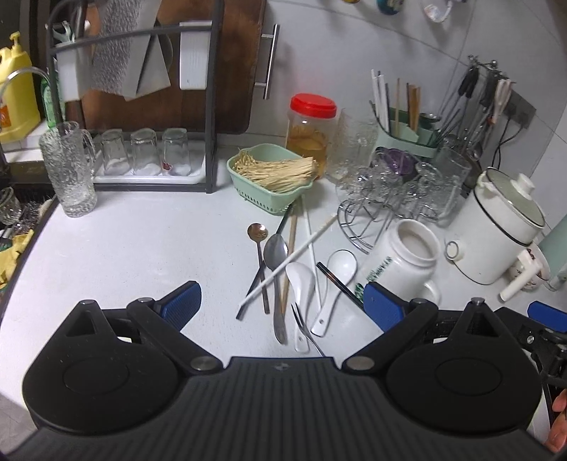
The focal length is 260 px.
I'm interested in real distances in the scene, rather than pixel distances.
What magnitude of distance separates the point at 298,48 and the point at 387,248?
419 mm

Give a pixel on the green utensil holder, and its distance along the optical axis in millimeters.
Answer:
(408, 135), 512 millimeters

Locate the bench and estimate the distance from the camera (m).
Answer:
(142,248), 0.365 m

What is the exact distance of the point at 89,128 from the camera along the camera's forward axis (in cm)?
42.2

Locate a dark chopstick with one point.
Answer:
(338, 282)

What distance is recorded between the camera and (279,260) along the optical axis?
0.39 meters

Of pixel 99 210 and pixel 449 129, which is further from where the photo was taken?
pixel 449 129

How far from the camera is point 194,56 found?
313 mm

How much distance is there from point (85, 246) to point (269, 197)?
31.7cm

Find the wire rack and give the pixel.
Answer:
(365, 227)

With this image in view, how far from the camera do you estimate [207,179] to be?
458 mm

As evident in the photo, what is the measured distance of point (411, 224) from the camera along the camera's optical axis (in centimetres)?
32.0

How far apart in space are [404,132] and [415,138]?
3.7 cm

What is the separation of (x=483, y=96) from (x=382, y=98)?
0.889 ft

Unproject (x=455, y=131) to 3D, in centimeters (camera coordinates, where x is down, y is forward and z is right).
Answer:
(-24.3, 56.4, 45.6)

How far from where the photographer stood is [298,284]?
36.2 centimetres

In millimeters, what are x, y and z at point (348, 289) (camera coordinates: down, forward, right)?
(94, 367, 94)

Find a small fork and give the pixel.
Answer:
(305, 328)

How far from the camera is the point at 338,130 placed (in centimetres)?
50.7

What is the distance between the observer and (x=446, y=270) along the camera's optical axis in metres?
0.44

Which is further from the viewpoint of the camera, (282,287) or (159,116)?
(159,116)

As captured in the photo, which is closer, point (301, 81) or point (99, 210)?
point (99, 210)
